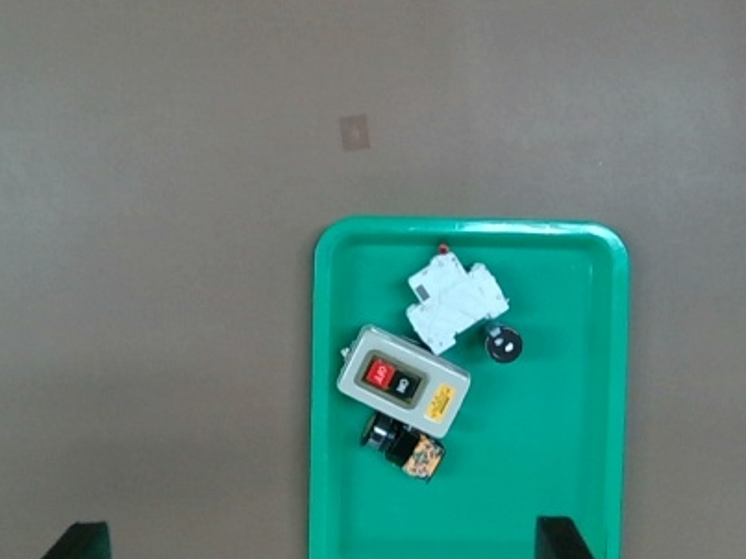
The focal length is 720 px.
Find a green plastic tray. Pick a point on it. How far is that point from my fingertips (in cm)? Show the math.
Where the fingertips would meet: pixel (327, 532), depth ≈ 16.4 cm
Green plastic tray: pixel (537, 437), depth ≈ 62.6 cm
Forward = object depth - fingertip depth = 62.6 - 16.4 = 46.2 cm
Right of the fingertips ≈ 15.5 cm
Down from the fingertips ≈ 9.2 cm
Straight-line distance = sqrt(forward^2 + right^2 + down^2) = sqrt(46.2^2 + 15.5^2 + 9.2^2) = 49.6 cm
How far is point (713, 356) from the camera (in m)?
0.628
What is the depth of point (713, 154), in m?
0.620
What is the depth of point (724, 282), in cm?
62.5
